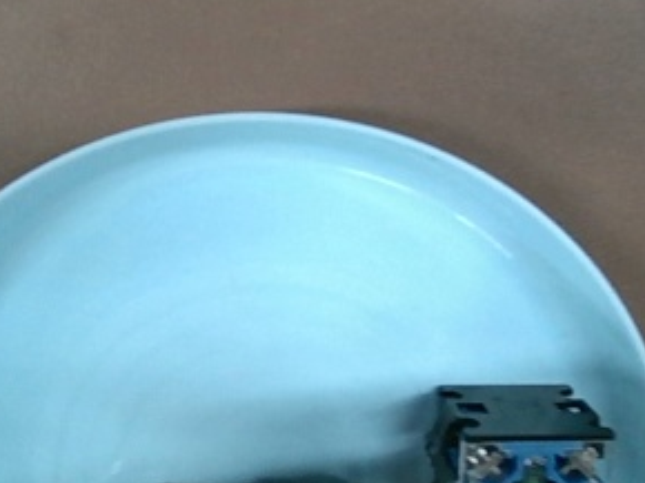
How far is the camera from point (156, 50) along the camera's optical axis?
0.611ft

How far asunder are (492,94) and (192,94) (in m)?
0.066

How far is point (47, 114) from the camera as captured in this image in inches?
7.43

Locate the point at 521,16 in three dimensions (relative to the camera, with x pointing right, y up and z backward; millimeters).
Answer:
(43, 49, -186)

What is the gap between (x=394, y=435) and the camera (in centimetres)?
20.6

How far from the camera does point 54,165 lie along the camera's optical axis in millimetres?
171

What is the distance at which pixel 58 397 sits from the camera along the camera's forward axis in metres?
0.202

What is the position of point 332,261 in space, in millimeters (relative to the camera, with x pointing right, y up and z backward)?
(2, -5, -196)

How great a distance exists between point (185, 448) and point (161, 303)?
0.037 m

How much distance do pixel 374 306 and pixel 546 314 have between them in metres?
0.039

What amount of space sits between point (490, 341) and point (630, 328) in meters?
0.032

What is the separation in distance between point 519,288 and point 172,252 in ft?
0.259

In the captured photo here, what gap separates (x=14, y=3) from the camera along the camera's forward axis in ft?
0.601

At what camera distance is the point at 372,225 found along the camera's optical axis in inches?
7.59

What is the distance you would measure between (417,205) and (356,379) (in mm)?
44

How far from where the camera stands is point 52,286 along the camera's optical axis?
194 mm

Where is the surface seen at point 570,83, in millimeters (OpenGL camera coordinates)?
(55, 35, -190)

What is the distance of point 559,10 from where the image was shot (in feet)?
0.612
